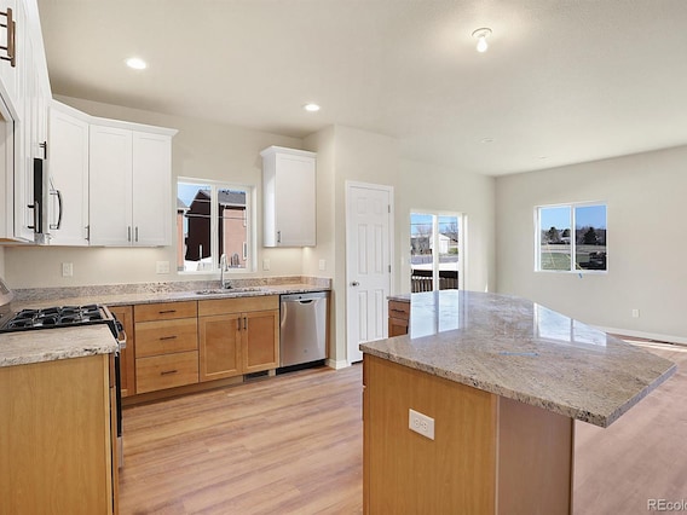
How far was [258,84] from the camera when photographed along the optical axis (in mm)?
3245

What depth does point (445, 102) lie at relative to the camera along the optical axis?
12.2ft

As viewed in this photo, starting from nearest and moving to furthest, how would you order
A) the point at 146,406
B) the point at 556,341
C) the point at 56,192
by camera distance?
the point at 556,341 < the point at 56,192 < the point at 146,406

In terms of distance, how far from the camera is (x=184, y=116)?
3978 mm

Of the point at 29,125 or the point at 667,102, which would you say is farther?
the point at 667,102

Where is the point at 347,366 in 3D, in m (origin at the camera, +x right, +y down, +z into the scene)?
(0.05, 1.21, 4.38)

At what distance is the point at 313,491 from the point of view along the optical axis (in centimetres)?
212

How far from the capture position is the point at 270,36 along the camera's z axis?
100 inches

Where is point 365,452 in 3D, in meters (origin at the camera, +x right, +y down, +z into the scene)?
(0.09, 0.79, 1.60)

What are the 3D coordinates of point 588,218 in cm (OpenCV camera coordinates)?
(386, -62, 631)

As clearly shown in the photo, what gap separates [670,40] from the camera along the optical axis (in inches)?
104

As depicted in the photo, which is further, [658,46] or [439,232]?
[439,232]

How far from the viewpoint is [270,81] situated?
321cm

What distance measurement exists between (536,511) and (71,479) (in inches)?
69.6

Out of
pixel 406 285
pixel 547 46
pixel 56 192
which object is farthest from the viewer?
pixel 406 285

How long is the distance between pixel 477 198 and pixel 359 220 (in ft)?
11.3

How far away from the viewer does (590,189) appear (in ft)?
20.3

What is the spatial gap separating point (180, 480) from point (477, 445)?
5.86 ft

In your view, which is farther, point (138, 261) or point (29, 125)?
point (138, 261)

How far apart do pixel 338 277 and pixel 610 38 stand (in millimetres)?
3000

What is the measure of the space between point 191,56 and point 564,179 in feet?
19.5

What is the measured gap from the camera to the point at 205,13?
2.30 m

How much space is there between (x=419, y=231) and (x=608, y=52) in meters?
3.84
